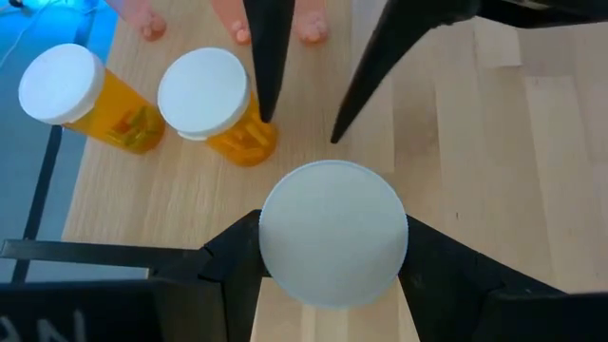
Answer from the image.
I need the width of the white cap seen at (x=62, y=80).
roughly 3.9cm
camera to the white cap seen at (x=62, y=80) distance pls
roughly 16.8cm
